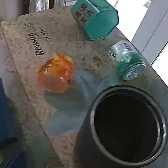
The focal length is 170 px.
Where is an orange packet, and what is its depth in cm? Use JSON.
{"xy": [55, 77], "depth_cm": 28.5}
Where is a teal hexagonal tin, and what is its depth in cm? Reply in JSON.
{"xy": [94, 20], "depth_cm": 37.7}
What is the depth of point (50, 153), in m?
0.279
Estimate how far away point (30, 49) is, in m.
0.374
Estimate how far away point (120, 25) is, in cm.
177.0
